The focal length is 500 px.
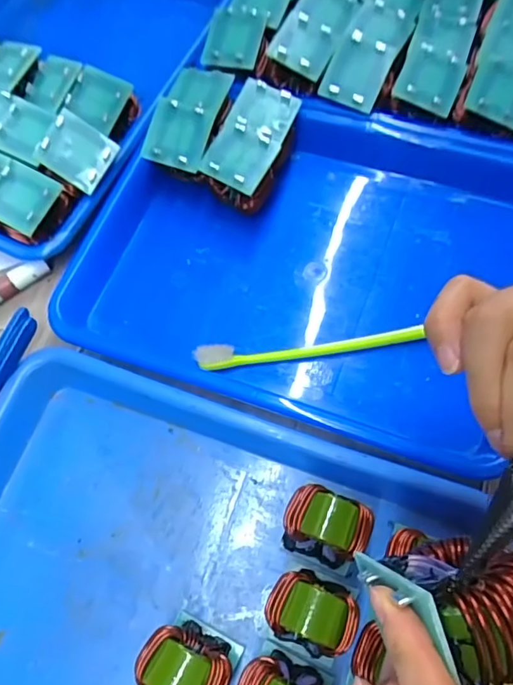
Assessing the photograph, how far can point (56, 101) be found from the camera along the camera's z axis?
434mm

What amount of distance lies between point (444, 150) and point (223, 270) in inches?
7.63

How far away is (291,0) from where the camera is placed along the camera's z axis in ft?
1.635

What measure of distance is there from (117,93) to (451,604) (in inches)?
16.60

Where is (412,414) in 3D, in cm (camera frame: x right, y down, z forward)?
(10.5, 5.2, 32.8)

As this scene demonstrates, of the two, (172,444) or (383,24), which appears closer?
(172,444)

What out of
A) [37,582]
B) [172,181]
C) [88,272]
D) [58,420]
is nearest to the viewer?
[37,582]

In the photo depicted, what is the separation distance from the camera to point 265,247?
407mm

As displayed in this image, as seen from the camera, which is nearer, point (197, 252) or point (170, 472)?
point (170, 472)

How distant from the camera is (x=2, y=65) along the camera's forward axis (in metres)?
0.461

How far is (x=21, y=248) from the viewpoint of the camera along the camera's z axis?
392 mm

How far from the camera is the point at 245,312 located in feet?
1.248

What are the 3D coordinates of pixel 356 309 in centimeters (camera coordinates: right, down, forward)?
(7.4, -1.9, 37.6)

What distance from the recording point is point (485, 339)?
0.150 metres

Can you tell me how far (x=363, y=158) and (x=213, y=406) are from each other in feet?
0.820

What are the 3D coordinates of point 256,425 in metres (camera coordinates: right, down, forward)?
(0.000, 0.054, 0.302)

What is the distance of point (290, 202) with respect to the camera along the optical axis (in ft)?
1.399

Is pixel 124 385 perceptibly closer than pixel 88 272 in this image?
Yes

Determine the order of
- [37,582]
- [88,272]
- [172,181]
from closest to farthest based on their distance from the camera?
[37,582], [88,272], [172,181]

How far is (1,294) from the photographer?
39.5 cm

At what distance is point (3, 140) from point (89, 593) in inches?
13.61

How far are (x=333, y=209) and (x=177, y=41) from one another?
1.019 feet

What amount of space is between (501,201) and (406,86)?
0.112 meters
